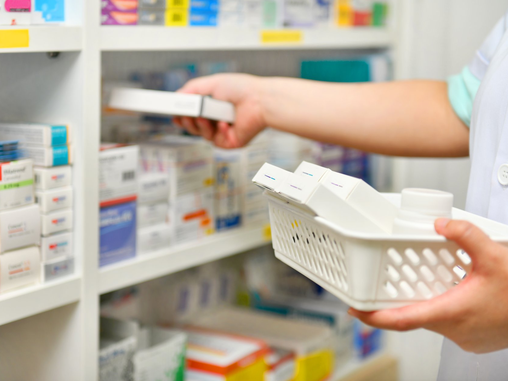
Guess how far the white plastic jar at [421, 210] is from the lens. -> Close to 1.04 m.
distance camera the blue medicine box at [118, 232] -> Roughly 1.50 m.
Please give distance of the white plastic jar at [421, 210] from the blue medicine box at [118, 232]. -> I get 0.61 m.
Which one is less deep in the scene, the spot at pixel [312, 310] or the spot at pixel [228, 169]? -> I'd say the spot at pixel [228, 169].
